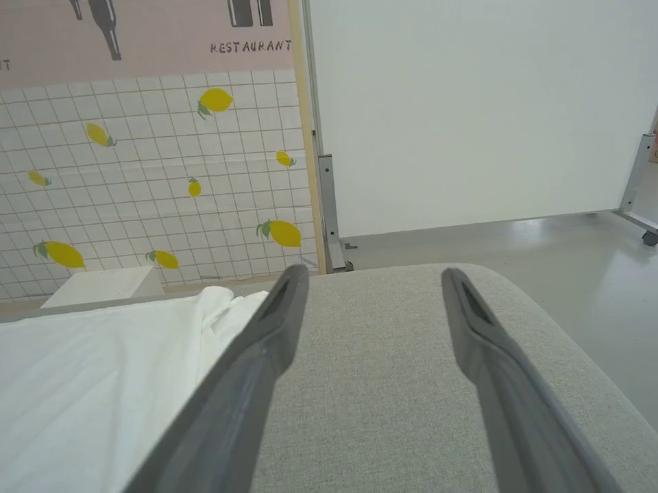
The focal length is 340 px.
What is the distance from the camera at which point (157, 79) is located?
0.772 meters

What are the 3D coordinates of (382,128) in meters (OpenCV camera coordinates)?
(0.161, -0.351, 0.992)

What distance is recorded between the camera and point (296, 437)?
27.4 centimetres

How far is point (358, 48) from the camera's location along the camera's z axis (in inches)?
35.05

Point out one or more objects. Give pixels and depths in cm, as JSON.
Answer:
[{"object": "white partition", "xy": [486, 103], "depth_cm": 96.8}, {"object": "lemon-tiled wall", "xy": [110, 171], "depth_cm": 86.3}]

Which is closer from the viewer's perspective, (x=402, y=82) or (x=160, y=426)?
(x=160, y=426)

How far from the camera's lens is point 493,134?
101.2 centimetres

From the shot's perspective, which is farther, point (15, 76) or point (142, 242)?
point (142, 242)

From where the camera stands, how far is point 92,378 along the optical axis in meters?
0.346

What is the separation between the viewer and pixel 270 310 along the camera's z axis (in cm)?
9.0

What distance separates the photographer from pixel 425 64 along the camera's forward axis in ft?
2.994

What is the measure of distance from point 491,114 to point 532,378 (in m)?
1.112

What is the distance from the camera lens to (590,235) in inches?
46.26

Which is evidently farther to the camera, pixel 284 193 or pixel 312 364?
pixel 284 193

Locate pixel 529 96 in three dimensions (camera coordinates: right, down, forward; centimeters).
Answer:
(60.8, -45.8, 96.1)

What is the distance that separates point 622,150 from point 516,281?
620 millimetres

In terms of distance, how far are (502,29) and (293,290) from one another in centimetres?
110.4

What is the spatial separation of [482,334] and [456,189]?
3.654ft
